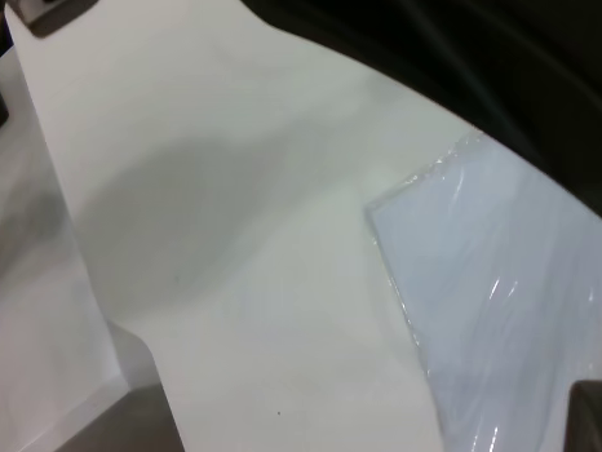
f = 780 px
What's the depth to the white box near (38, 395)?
Approximately 1.028 metres
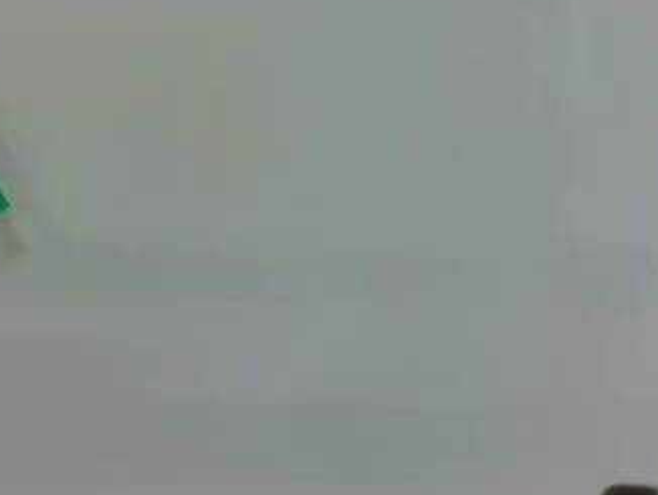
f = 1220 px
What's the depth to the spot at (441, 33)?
Approximately 0.645 metres
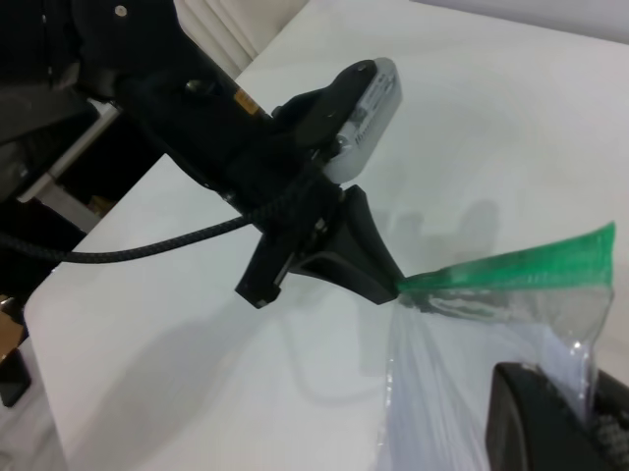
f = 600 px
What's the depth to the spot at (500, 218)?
Approximately 0.457 metres
